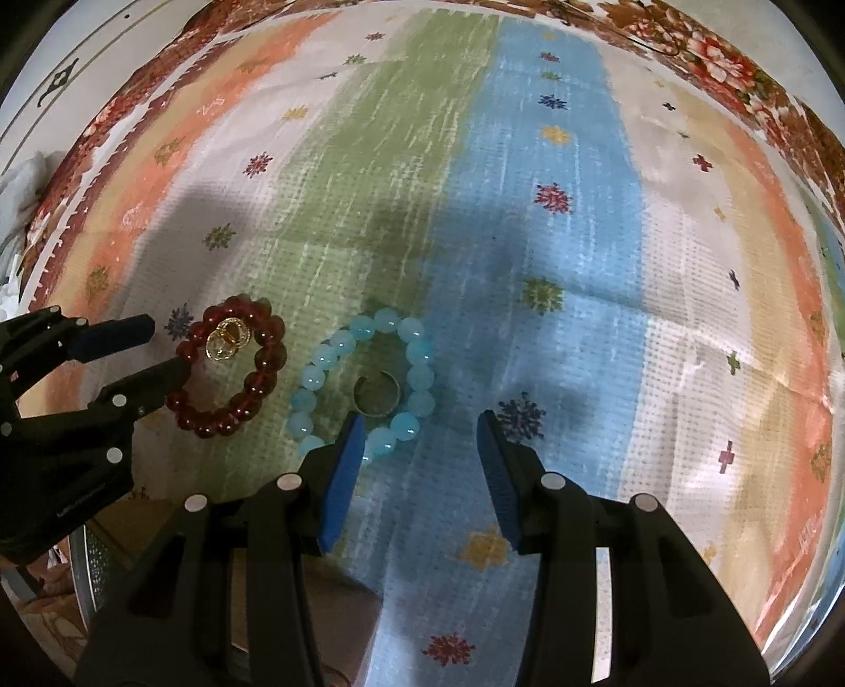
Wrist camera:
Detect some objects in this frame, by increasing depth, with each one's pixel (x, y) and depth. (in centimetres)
light blue bead bracelet: [404, 426]; 13.1 cm
silver ring: [395, 398]; 13.6 cm
red bead bracelet: [225, 328]; 14.5 cm
gold ring: [231, 335]; 14.6 cm

